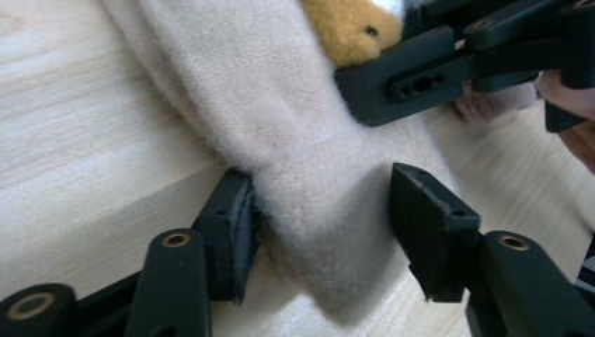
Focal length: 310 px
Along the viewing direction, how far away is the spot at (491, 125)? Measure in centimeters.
Roughly 20.0 cm from the viewpoint.

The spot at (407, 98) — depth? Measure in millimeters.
102 mm.

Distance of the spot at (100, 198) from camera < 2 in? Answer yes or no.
No.

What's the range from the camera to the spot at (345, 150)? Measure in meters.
0.110 m from the camera.

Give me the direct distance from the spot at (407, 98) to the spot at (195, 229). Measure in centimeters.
roughly 7.8 cm

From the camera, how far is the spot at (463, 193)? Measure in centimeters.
16.6 cm or so.

